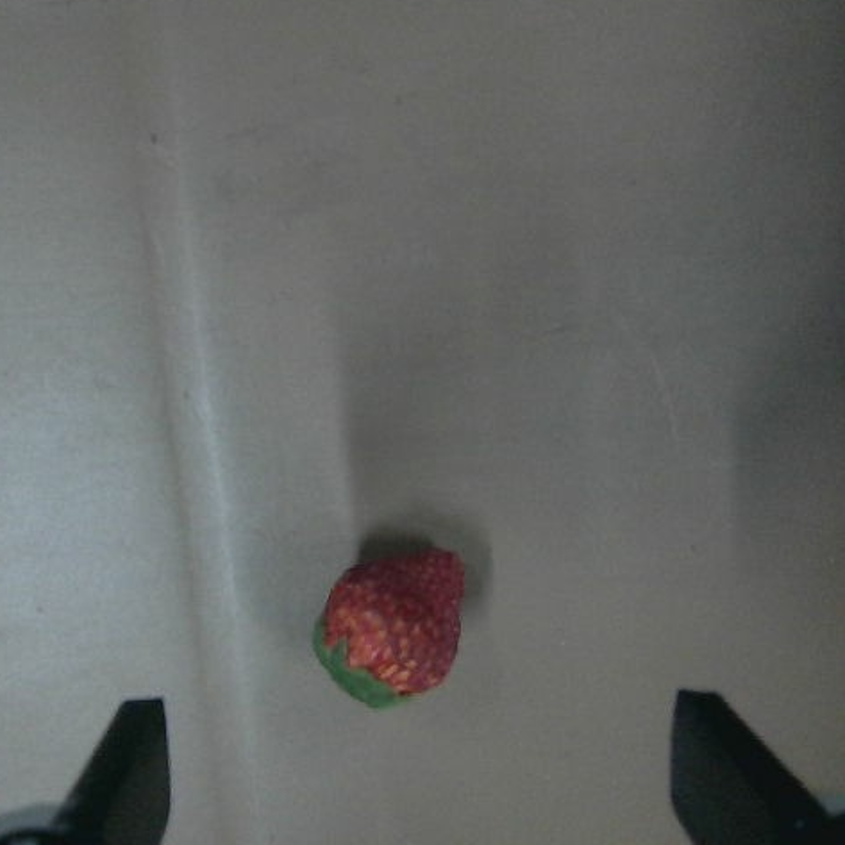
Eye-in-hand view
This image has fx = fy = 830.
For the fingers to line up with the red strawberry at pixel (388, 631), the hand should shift 0.5 centimeters left.
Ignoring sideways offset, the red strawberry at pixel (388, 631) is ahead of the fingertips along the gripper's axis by 1.3 centimeters.
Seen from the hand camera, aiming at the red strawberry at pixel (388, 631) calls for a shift up.
